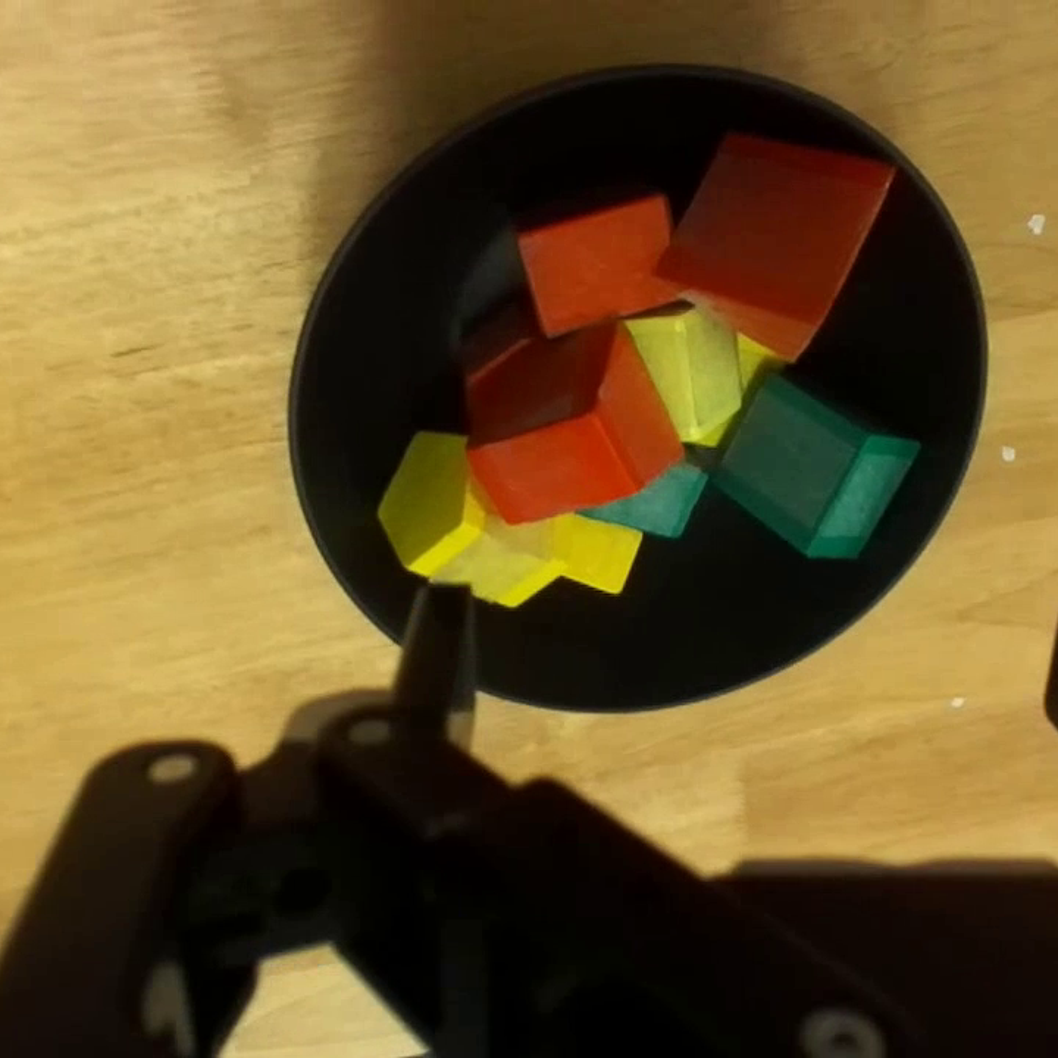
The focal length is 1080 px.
Input: Is this statement true or false: the large red block @ (592, 252) is not to the left of the green block @ (814, 472)?
Output: false
Input: Left or right: which direction should I push the green block @ (814, 472) to widen its gap from the photo's centre line?
Output: right
